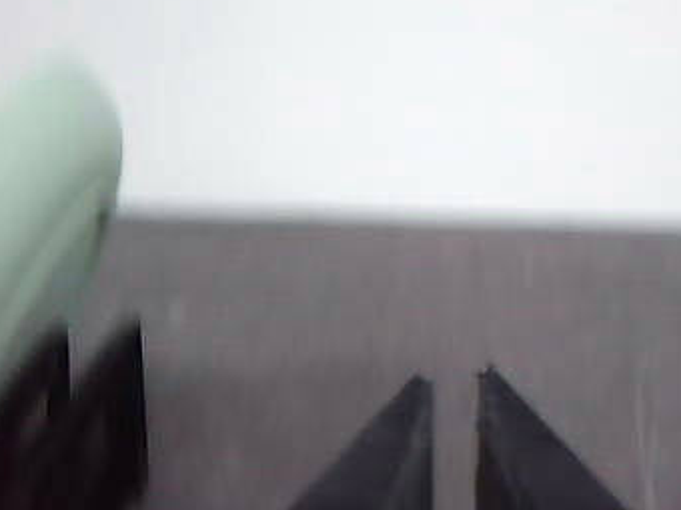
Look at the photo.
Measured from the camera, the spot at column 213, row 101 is seventy-two centimetres away.
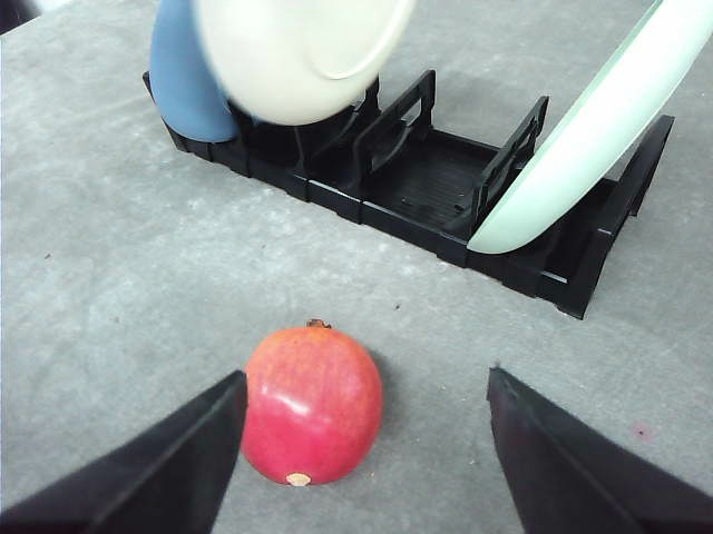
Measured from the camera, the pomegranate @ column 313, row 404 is twenty-four centimetres away.
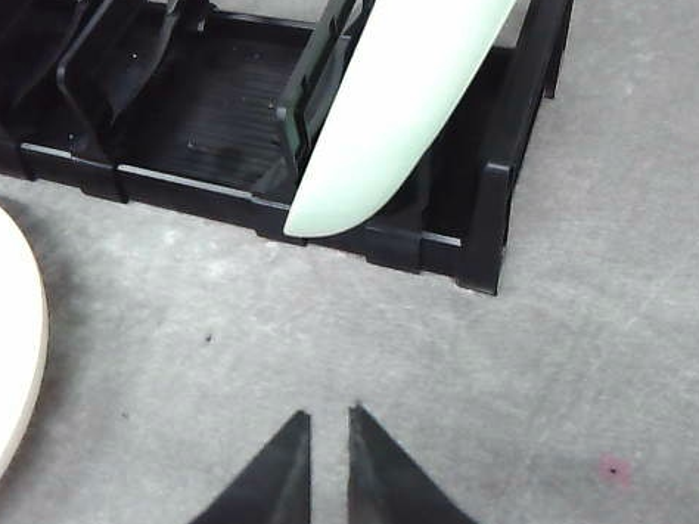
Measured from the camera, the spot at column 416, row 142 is seventeen centimetres away.
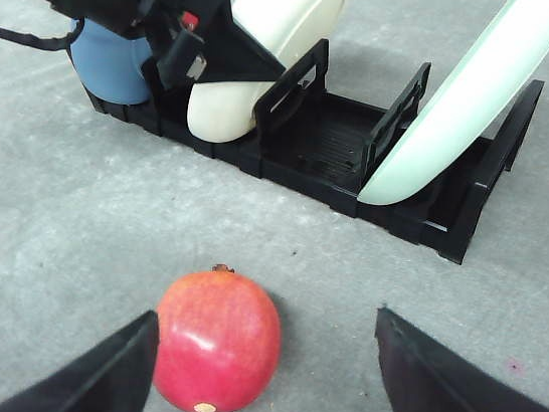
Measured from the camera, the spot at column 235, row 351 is twenty-three centimetres away.
